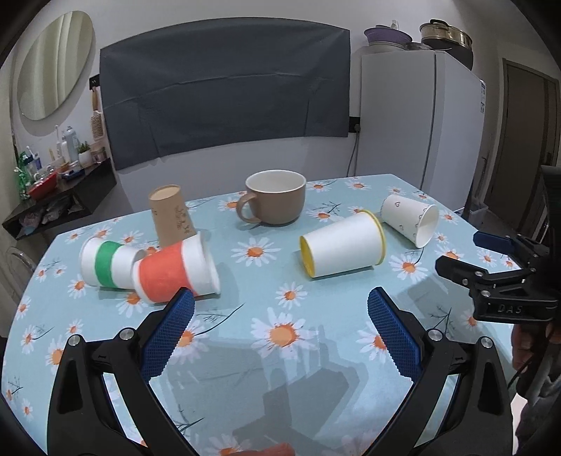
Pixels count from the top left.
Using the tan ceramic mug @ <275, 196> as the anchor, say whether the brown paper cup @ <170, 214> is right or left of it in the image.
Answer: left
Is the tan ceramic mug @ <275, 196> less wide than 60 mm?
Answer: no
